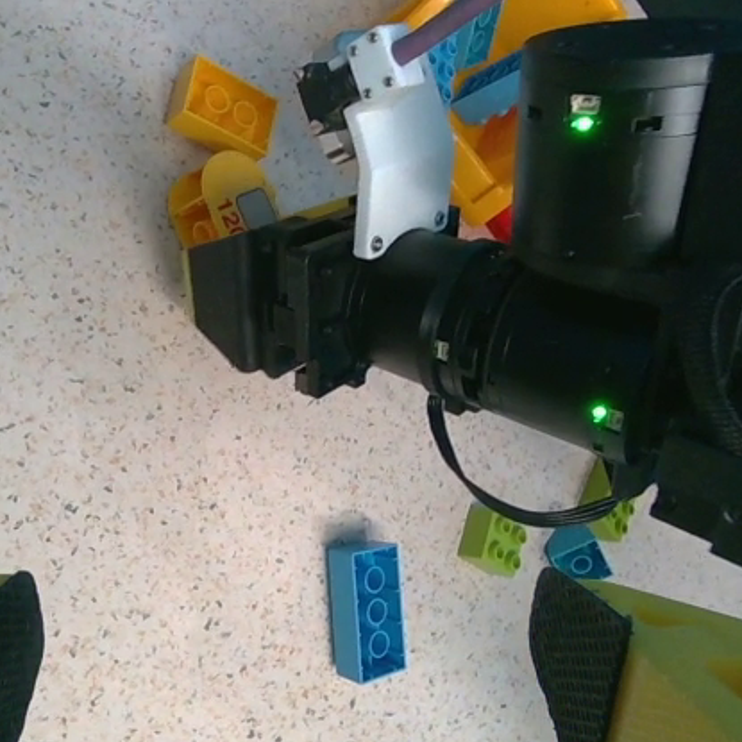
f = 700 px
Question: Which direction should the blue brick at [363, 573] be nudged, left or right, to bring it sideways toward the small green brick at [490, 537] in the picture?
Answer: right

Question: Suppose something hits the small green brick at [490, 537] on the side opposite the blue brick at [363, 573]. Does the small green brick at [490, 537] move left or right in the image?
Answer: left

